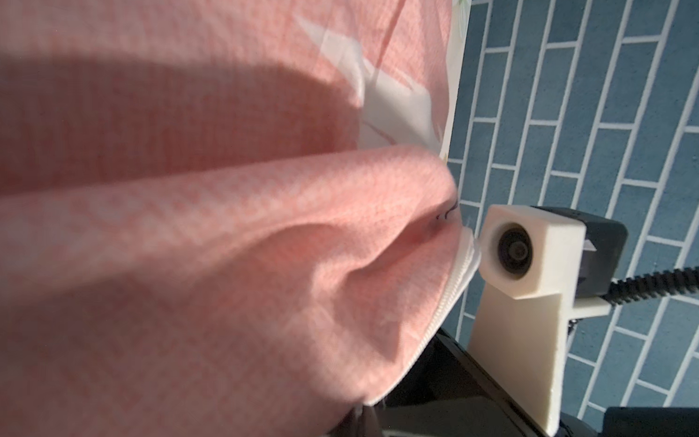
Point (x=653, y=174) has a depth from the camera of 38.5 cm.
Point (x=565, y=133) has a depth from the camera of 43.5 cm.
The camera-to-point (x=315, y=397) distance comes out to 7.8 cm.
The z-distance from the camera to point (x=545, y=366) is 11.0 cm.
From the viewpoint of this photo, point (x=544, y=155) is 45.4 cm away.
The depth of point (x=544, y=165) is 45.6 cm.
